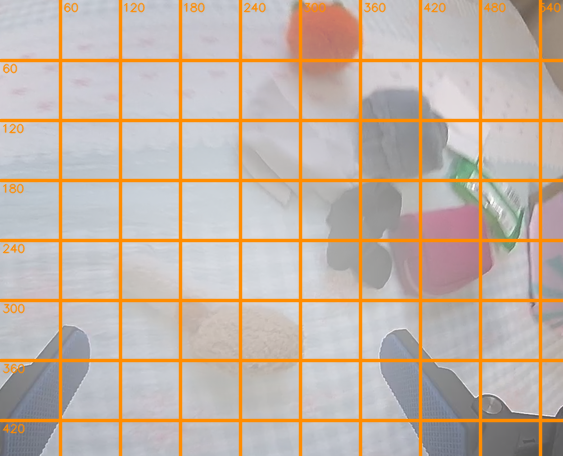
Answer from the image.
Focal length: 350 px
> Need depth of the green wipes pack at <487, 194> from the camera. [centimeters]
Roughly 33.8 centimetres from the viewpoint.
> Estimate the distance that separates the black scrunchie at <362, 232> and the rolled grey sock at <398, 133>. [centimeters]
It comes to 9.5 centimetres.
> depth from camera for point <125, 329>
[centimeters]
Estimated at 19.9 centimetres.
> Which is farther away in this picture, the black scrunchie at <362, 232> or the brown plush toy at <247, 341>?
The black scrunchie is further.
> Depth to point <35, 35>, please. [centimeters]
I'd say 24.7 centimetres.
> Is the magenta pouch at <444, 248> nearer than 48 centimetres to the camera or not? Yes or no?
Yes.
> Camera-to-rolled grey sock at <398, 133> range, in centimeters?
27.5 centimetres or so.
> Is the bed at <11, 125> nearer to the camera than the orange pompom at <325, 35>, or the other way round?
The bed, by the look of it.
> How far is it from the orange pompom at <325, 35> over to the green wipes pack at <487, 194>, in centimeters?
Looks like 23.8 centimetres.
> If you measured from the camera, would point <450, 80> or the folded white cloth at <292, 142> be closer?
The folded white cloth at <292, 142> is the nearer one.
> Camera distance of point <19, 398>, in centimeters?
Depth: 5.8 centimetres.
